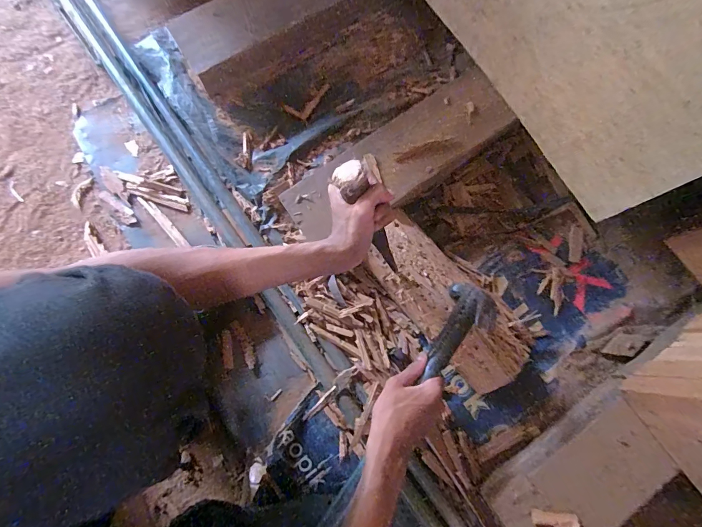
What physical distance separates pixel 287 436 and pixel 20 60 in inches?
35.00

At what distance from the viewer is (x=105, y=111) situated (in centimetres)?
68.9

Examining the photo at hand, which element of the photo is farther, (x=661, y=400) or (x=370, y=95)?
(x=370, y=95)

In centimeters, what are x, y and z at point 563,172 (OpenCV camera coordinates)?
(33.2, -14.3, 57.6)

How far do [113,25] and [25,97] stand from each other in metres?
0.225

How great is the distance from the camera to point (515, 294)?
24.31 inches

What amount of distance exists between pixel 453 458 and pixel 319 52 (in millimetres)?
717

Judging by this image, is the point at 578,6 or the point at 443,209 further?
the point at 443,209

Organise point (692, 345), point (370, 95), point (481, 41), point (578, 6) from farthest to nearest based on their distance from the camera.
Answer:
point (370, 95) → point (481, 41) → point (692, 345) → point (578, 6)

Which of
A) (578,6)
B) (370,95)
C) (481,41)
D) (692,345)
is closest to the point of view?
(578,6)

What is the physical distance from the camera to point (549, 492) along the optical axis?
0.491 m

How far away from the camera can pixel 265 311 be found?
594 mm

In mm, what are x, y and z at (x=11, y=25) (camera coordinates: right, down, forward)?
(-696, -486, 752)

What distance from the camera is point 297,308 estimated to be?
573 mm

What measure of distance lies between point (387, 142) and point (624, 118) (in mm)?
312

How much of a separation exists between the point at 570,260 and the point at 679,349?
0.622 feet

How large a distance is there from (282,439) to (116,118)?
64.4 cm

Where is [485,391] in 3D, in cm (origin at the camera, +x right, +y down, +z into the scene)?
(20.5, 19.5, 55.9)

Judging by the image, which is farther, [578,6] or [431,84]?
[431,84]

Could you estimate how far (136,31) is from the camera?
29.62 inches

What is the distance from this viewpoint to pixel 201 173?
64.4cm

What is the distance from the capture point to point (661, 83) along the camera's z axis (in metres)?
0.402

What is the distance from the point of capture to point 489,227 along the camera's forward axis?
0.643 m
